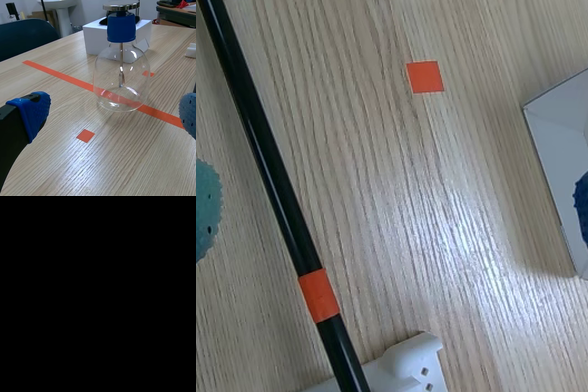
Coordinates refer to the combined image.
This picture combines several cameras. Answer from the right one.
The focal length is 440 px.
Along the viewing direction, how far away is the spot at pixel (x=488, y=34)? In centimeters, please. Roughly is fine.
27 centimeters

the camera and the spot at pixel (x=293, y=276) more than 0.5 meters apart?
Nope

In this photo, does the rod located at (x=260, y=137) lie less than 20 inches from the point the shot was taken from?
Yep

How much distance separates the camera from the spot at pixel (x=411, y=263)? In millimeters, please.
236 millimeters

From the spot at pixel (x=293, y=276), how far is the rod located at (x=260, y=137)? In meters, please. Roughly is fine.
0.07 meters

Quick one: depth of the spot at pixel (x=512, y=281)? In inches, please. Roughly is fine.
10 inches

